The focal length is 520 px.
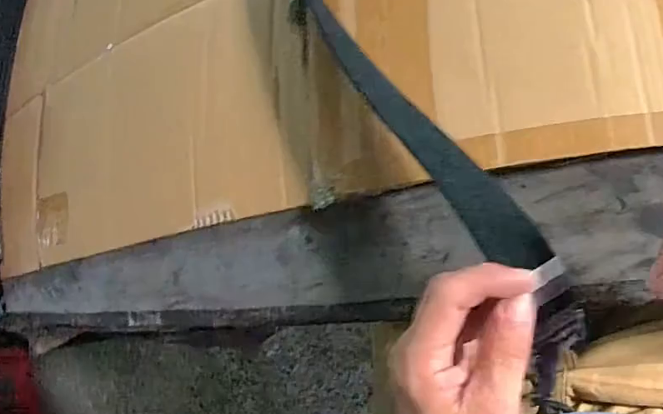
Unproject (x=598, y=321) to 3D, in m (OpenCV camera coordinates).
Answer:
(0.251, 0.112, 0.435)

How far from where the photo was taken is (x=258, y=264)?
1.299 ft

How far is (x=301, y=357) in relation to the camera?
50.08 inches

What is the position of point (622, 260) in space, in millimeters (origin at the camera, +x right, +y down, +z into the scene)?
(175, 32, 274)

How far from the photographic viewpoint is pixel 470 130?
31.2cm

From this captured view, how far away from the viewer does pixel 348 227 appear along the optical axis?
36.3 centimetres

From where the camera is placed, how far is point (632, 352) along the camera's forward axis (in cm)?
41.6

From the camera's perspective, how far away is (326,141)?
14.35 inches

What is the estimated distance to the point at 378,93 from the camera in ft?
1.03

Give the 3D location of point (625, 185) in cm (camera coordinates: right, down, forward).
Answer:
(18.2, -1.5, 28.3)

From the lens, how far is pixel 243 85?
0.41 metres

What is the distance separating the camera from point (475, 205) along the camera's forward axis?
0.837 feet
